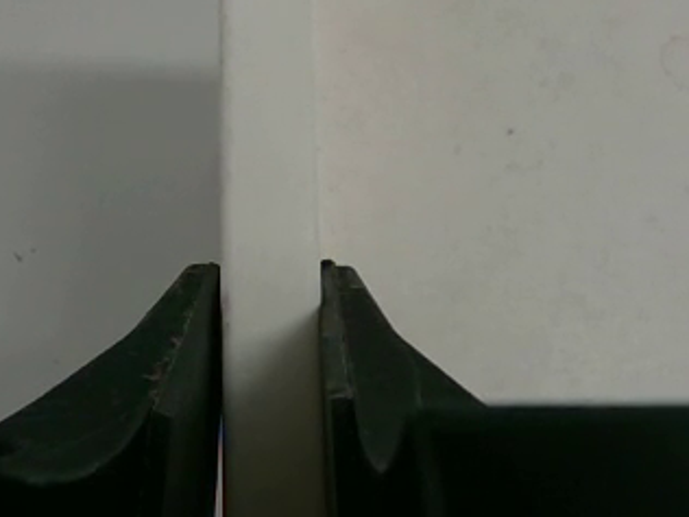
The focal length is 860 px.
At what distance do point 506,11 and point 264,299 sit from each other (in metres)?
0.086

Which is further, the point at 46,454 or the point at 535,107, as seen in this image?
the point at 535,107

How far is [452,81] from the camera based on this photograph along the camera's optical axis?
0.163 meters

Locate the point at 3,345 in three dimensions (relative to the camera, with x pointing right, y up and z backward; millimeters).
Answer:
(-150, -38, -375)

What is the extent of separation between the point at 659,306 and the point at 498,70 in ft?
0.176

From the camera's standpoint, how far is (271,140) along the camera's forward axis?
12.4cm

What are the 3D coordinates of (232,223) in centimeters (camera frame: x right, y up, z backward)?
(-1.6, 0.5, -12.0)

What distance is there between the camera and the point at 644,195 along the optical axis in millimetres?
167

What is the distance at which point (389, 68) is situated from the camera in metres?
0.160

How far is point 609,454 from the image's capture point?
0.034 metres

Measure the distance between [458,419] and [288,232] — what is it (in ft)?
0.291

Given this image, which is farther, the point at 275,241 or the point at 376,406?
the point at 275,241

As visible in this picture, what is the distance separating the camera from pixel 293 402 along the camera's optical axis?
4.57 inches

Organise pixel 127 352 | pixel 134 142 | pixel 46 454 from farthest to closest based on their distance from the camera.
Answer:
pixel 134 142
pixel 127 352
pixel 46 454

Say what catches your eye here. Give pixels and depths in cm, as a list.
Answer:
- flat tray [655, 88]: 17.2 cm

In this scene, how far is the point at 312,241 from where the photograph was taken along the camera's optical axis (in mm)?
122

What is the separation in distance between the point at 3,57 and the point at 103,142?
0.066m

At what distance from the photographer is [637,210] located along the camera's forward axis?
0.544 ft
